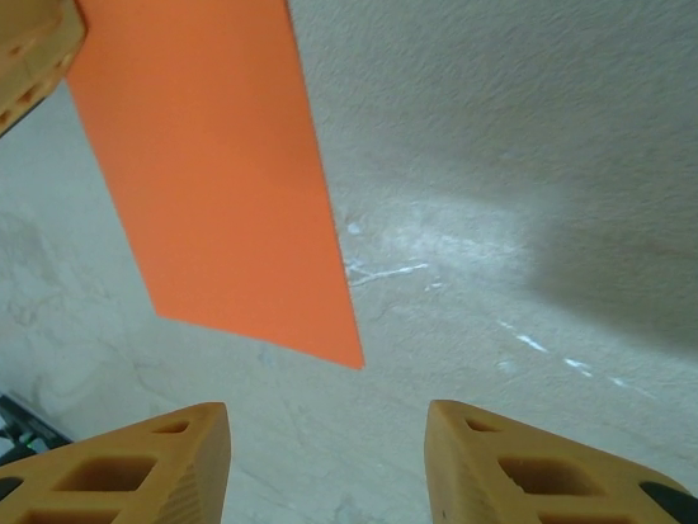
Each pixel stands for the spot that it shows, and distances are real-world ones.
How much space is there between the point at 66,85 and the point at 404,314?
140mm

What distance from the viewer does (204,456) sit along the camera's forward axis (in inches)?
3.07

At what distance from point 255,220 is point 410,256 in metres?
0.050

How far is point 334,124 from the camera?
11.4 cm

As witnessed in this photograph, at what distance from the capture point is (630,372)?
0.341 feet

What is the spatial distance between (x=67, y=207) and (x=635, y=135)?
212 millimetres

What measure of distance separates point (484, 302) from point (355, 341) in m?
0.045

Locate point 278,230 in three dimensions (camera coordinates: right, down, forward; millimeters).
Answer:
(-20, -9, 142)

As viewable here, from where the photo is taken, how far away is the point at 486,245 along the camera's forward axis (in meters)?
0.108

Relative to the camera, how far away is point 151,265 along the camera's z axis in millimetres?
193

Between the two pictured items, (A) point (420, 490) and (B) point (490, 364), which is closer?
(B) point (490, 364)

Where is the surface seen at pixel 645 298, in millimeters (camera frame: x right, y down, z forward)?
(55, 7, 95)

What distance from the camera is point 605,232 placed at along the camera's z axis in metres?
0.093

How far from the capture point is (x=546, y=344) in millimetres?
112

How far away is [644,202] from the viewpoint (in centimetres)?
8.7

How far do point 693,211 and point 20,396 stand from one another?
0.534 m

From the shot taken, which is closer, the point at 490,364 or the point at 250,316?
the point at 490,364

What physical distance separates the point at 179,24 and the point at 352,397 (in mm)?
119

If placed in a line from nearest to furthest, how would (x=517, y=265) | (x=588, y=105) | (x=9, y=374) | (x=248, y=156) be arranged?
1. (x=588, y=105)
2. (x=517, y=265)
3. (x=248, y=156)
4. (x=9, y=374)

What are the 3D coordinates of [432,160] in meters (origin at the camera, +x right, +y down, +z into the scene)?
(0.017, -0.021, 0.105)

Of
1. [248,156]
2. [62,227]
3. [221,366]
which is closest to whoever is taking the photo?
[248,156]

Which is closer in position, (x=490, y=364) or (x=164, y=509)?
(x=164, y=509)

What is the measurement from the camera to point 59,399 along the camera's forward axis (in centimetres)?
37.4
